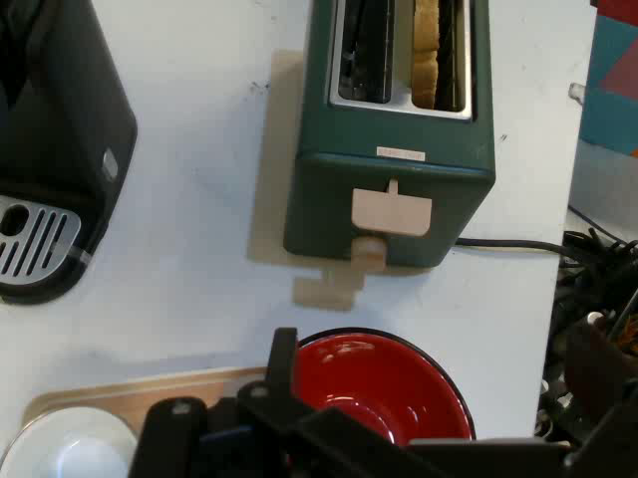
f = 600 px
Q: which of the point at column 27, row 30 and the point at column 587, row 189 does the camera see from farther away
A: The point at column 587, row 189.
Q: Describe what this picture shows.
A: A white table seen from above holds a green toaster with bread in it, a red bowl with a dark rim, a black appliance with a slotted metal tray, and a white round dish by a wooden board, with dark gripper parts in front.
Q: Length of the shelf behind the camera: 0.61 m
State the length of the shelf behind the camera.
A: 0.61 m
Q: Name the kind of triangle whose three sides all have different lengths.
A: It is called a scalene triangle.
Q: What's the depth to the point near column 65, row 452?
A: 39.9 centimeters.
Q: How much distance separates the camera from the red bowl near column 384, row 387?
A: 44.9 centimeters.
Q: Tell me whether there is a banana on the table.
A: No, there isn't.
